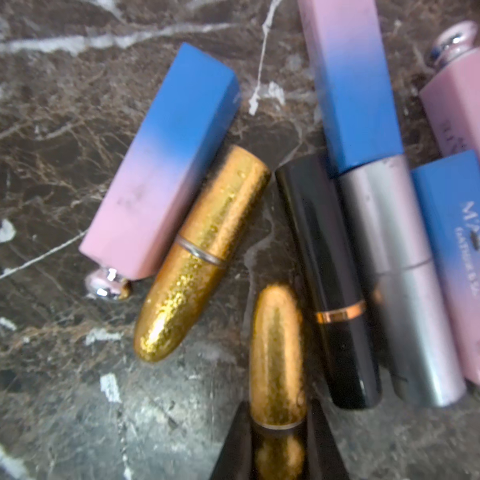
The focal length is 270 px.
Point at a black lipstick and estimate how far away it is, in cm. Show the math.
Location: (327, 282)
Edges: (308, 288), (358, 276)
Size in the image = √((358 - 308)² + (288 - 276)²) = 51 px
Actual size ≈ 1.7 cm
Depth = focal length · actual size / size in the image = 270 · 1.7 / 51 = 9.0 cm
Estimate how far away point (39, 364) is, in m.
0.104
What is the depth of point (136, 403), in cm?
10.5
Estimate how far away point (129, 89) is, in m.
0.102
